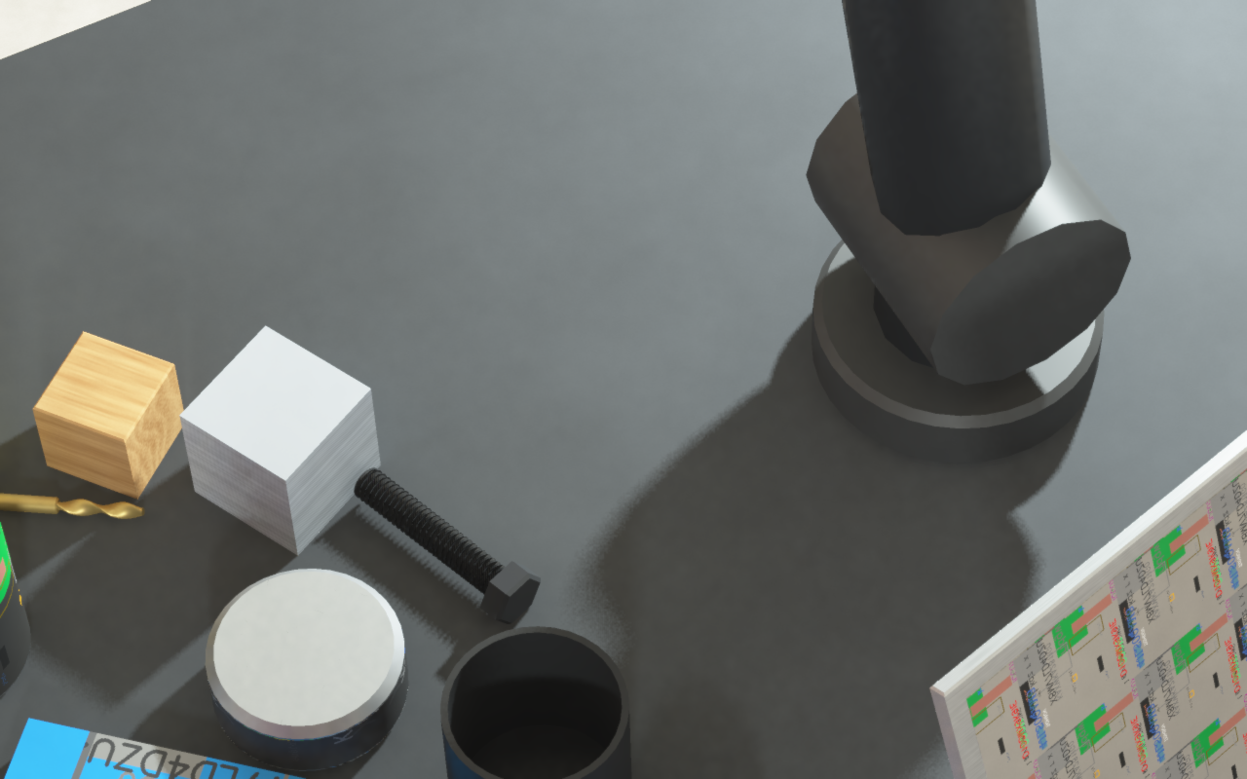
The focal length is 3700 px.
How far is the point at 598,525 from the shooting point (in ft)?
5.412

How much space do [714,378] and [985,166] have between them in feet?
0.715

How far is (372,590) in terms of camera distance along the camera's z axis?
1.593 metres

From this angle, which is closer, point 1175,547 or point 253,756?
point 1175,547

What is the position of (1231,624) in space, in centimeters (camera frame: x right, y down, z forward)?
(23.8, 9.2, 144.9)

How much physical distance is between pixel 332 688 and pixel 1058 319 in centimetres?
35.3

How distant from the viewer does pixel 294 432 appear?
5.279ft

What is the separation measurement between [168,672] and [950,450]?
14.16 inches

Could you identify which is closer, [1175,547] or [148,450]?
[1175,547]

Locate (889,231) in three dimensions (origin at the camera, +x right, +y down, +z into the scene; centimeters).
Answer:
(11.4, -6.8, 158.7)

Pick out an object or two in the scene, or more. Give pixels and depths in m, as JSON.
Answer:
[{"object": "bolt", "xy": [451, 547], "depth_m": 1.621}, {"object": "can", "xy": [307, 669], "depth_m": 1.568}]

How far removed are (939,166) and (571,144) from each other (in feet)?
0.978

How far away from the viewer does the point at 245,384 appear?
1.625 metres

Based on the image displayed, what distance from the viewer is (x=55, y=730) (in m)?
1.576

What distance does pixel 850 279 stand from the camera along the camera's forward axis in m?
1.683

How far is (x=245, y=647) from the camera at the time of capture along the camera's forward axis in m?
1.575

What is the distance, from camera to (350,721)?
5.104 feet

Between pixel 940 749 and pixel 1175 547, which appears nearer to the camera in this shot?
pixel 1175 547
